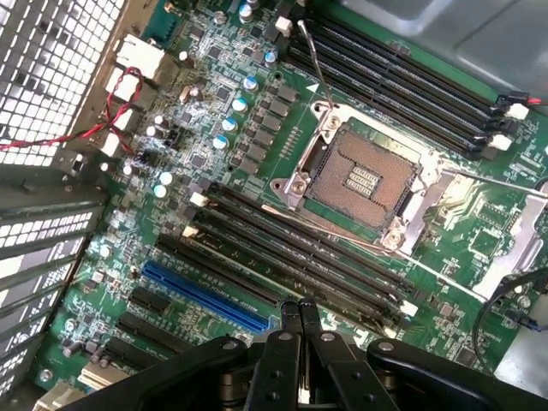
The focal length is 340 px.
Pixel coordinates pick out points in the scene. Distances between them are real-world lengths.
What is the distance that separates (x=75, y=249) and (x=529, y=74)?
0.29 metres

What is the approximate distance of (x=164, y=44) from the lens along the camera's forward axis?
21.3 centimetres

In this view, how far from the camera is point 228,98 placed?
0.22 metres

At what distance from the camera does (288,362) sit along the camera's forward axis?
9.0 cm

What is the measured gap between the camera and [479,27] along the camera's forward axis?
0.561ft

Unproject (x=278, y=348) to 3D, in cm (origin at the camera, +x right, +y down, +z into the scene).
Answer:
(0.2, 4.1, 9.9)

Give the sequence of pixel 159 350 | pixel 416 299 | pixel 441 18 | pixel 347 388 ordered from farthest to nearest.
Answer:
pixel 159 350 → pixel 416 299 → pixel 441 18 → pixel 347 388

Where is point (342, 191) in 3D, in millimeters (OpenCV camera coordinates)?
(44, -11, 217)

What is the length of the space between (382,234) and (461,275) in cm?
6.1

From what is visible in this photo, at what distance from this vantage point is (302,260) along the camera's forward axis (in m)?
0.22

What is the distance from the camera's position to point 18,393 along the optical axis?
0.23 m

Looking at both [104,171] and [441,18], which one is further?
[104,171]

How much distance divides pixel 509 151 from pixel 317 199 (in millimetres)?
127

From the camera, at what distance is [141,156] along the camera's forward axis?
0.665ft

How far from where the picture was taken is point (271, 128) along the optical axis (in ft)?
0.69

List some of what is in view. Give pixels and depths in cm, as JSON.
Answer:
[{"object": "motherboard", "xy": [215, 110], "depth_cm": 21.7}, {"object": "empty processor socket", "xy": [364, 179], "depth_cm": 21.8}]

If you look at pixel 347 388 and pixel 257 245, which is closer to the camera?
pixel 347 388

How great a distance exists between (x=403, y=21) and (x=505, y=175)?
0.12 meters
